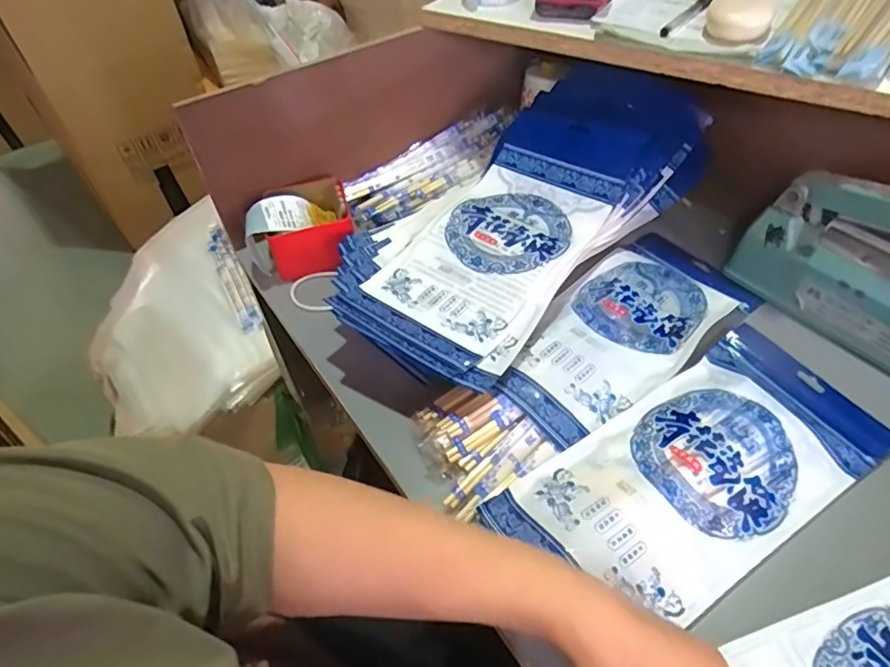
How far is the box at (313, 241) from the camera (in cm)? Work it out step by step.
Edge pixels: (299, 183), (322, 272)
Actual size ≈ 10.8 cm
Size in pixels = √((322 - 299)² + (272 - 183)²) = 92 px
Focal length ≈ 560 px
Distance = focal length · actual size / size in pixels = 560 · 10.8 / 92 = 65.7 cm
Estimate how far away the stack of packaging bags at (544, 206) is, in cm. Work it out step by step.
Edge pixels: (388, 344), (659, 79)
Actual size ≈ 38.5 cm
Size in pixels = √((659 - 388)² + (344 - 79)²) = 379 px
Distance = focal length · actual size / size in pixels = 560 · 38.5 / 379 = 56.9 cm
